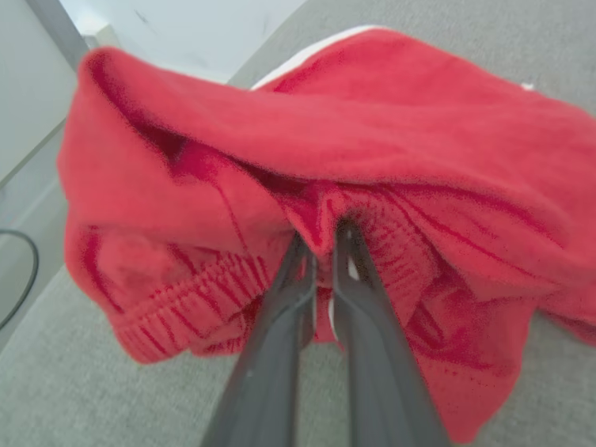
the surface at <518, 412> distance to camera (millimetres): 115
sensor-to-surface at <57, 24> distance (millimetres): 626
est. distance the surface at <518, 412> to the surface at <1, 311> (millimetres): 729
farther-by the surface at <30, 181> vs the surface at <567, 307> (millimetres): 611
